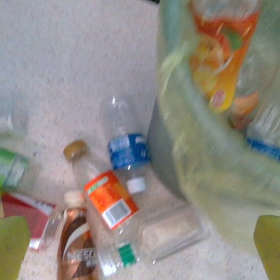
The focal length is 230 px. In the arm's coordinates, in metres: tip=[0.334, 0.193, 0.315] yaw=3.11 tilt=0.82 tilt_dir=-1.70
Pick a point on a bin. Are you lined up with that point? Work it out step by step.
Bin: pixel (212, 157)
Spot straight below the gripper: (123, 227)
Error right in the image ≈ 0.044 m
Error up in the image ≈ 0.036 m
Image right, in the arm's axes = (cos(yaw), sin(yaw)) = (cos(3.11), sin(3.11)) = (-1.000, 0.032)
Image up, in the arm's axes = (-sin(yaw), cos(yaw)) = (-0.032, -1.000)
Move = error right * image right + error up * image up = 0.044 * (-1.000, 0.032) + 0.036 * (-0.032, -1.000) = (-0.045, -0.035) m
Target = tip + move = (0.334, 0.193) + (-0.045, -0.035) = (0.289, 0.158) m
Length of the move = sqrt((-0.045)^2 + (-0.035)^2) = 0.057 m
Lined up (within 0.02 m)? 0.057 >= 0.02, so no
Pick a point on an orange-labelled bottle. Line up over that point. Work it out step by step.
Orange-labelled bottle: pixel (110, 198)
Spot straight below the gripper: (123, 227)
Error right in the image ≈ -0.019 m
Error up in the image ≈ 0.038 m
Image right, in the arm's axes = (cos(yaw), sin(yaw)) = (cos(3.11), sin(3.11)) = (-1.000, 0.032)
Image up, in the arm's axes = (-sin(yaw), cos(yaw)) = (-0.032, -1.000)
Move = error right * image right + error up * image up = -0.019 * (-1.000, 0.032) + 0.038 * (-0.032, -1.000) = (0.018, -0.039) m
Target = tip + move = (0.334, 0.193) + (0.018, -0.039) = (0.352, 0.154) m
Length of the move = sqrt(0.018^2 + (-0.039)^2) = 0.043 m
Already lined up (within 0.02 m)? 0.043 >= 0.02, so no
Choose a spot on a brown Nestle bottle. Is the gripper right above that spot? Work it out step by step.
Brown Nestle bottle: pixel (75, 245)
Spot straight below the gripper: (123, 227)
Error right in the image ≈ -0.065 m
Error up in the image ≈ -0.023 m
Image right, in the arm's axes = (cos(yaw), sin(yaw)) = (cos(3.11), sin(3.11)) = (-1.000, 0.032)
Image up, in the arm's axes = (-sin(yaw), cos(yaw)) = (-0.032, -1.000)
Move = error right * image right + error up * image up = -0.065 * (-1.000, 0.032) + (-0.023) * (-0.032, -1.000) = (0.066, 0.021) m
Target = tip + move = (0.334, 0.193) + (0.066, 0.021) = (0.400, 0.214) m
Length of the move = sqrt(0.066^2 + 0.021^2) = 0.069 m
Lined up (within 0.02 m)? 0.069 >= 0.02, so no
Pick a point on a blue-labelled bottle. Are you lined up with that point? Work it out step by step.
Blue-labelled bottle: pixel (127, 152)
Spot straight below the gripper: (123, 227)
Error right in the image ≈ 0.006 m
Error up in the image ≈ 0.107 m
Image right, in the arm's axes = (cos(yaw), sin(yaw)) = (cos(3.11), sin(3.11)) = (-1.000, 0.032)
Image up, in the arm's axes = (-sin(yaw), cos(yaw)) = (-0.032, -1.000)
Move = error right * image right + error up * image up = 0.006 * (-1.000, 0.032) + 0.107 * (-0.032, -1.000) = (-0.009, -0.107) m
Target = tip + move = (0.334, 0.193) + (-0.009, -0.107) = (0.325, 0.086) m
Length of the move = sqrt((-0.009)^2 + (-0.107)^2) = 0.107 m
Lined up (within 0.02 m)? 0.107 >= 0.02, so no
